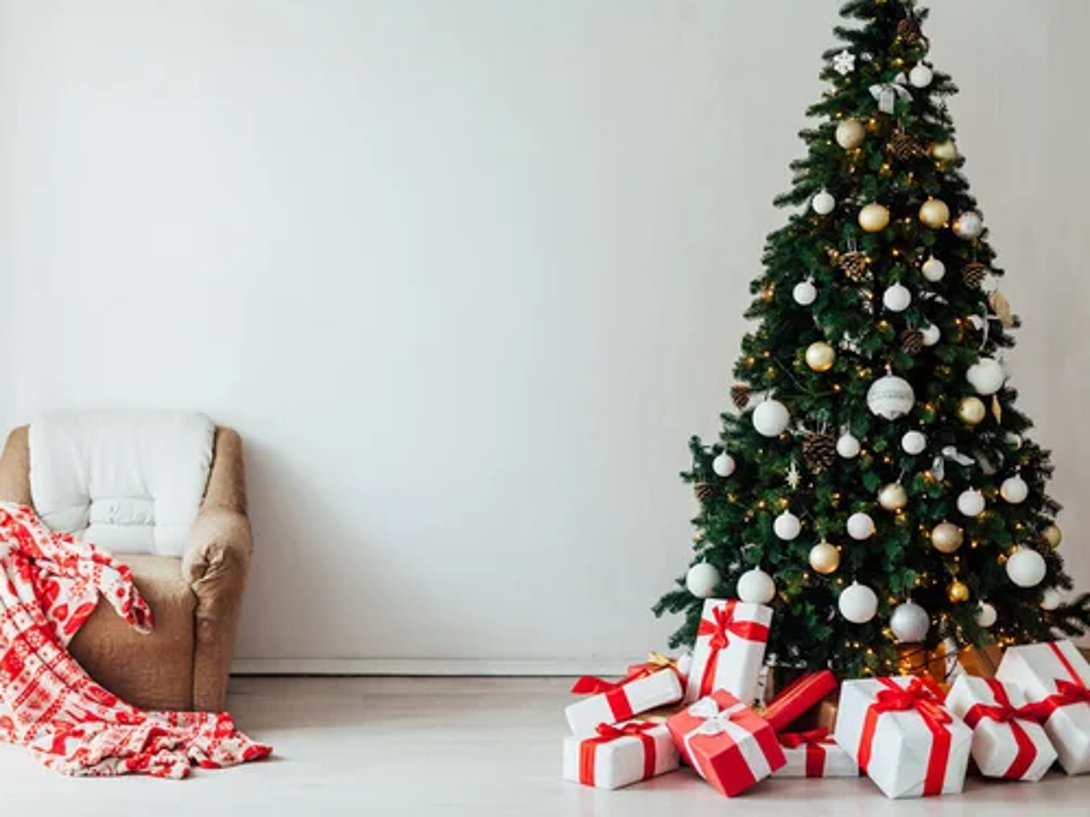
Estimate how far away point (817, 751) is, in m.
3.658
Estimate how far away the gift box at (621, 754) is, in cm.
360.0
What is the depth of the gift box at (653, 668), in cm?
409.8
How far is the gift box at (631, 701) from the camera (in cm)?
387.4
